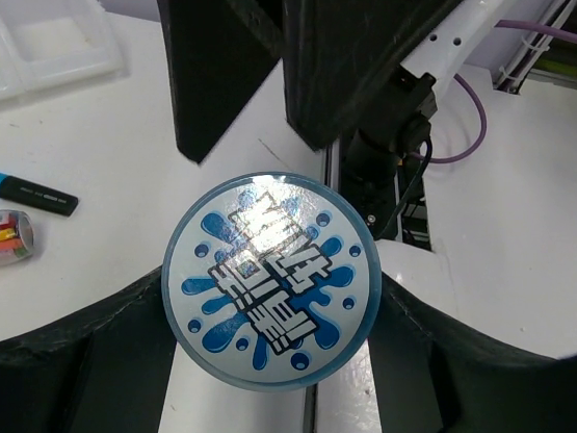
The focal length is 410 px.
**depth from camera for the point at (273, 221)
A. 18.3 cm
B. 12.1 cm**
B

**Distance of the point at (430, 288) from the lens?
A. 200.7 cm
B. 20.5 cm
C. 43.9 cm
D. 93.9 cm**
C

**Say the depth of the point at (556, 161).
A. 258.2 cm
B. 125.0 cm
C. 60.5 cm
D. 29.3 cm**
C

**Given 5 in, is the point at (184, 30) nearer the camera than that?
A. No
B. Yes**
A

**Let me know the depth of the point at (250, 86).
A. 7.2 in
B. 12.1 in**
A

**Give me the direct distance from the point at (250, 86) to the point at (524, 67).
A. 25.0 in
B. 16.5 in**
A

